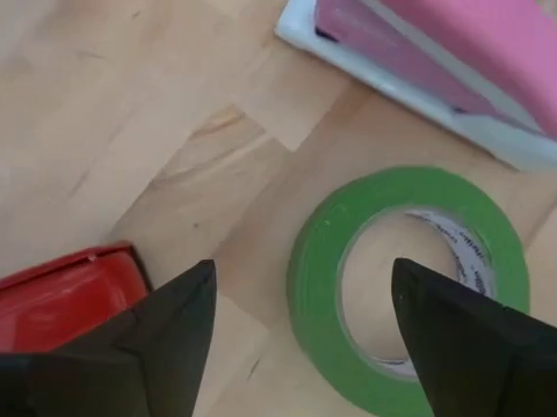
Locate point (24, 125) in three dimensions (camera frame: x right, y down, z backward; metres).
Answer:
(-0.121, -0.039, -0.176)

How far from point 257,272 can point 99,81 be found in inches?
4.83

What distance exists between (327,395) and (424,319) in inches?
4.87

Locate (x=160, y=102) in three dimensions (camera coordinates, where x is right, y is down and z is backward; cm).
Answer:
(-5.9, -5.3, -18.8)

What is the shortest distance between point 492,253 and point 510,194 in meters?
0.052

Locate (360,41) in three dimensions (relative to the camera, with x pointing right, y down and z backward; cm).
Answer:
(3.9, -7.9, -17.9)

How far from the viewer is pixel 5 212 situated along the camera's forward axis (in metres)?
0.172

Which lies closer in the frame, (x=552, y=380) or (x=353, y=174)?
(x=552, y=380)

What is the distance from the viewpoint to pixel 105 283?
0.474ft

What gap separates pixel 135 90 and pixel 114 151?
0.105 ft

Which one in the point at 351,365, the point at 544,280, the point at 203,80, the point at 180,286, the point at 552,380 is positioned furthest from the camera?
the point at 544,280

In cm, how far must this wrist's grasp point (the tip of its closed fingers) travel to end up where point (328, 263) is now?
6.4

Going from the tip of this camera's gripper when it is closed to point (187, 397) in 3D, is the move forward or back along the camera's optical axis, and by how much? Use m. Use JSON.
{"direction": "back", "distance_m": 0.029}

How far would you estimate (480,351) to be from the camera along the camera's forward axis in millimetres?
69

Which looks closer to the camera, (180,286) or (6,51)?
(180,286)

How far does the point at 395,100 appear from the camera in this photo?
208 mm

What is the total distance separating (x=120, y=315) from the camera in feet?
0.229

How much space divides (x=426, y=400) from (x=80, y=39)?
24.1 cm

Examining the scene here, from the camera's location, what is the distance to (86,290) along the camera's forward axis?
0.460 feet

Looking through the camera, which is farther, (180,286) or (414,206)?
(414,206)

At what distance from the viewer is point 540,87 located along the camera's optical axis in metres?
0.157

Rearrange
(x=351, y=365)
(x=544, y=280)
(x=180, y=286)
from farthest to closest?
(x=544, y=280)
(x=351, y=365)
(x=180, y=286)

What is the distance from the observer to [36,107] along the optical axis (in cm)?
17.8

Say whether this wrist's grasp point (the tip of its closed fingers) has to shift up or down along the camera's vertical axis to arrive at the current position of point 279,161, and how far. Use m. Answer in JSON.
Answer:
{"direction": "up", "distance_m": 0.043}

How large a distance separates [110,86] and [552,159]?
0.226m

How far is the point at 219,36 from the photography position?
7.68 inches

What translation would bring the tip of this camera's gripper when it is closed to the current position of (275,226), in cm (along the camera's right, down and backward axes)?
(-1.0, -1.0, -8.3)
